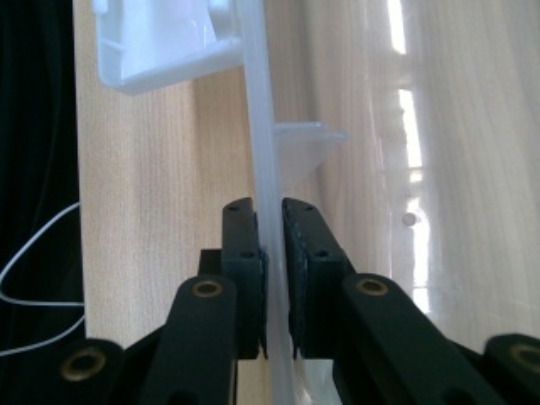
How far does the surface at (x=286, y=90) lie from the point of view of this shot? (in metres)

0.182 metres.

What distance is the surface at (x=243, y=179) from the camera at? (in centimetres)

17.6 centimetres.

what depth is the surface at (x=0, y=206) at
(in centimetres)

17.3 centimetres.

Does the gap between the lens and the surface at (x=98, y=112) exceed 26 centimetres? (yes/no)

No.

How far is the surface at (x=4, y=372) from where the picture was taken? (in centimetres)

18.3 centimetres.

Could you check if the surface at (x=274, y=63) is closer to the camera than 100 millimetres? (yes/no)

No.

